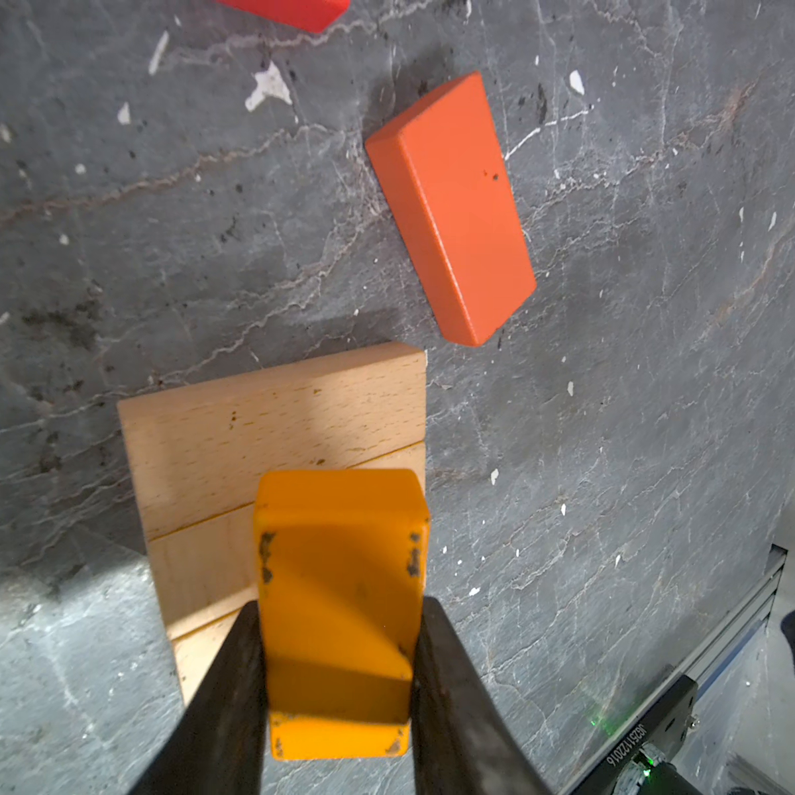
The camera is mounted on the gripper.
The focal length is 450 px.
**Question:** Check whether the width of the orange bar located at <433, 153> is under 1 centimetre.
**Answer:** no

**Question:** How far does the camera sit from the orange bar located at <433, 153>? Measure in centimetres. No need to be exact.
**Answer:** That's 11 centimetres.

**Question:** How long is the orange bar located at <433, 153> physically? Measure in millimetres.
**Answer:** Around 60 millimetres, longest side.

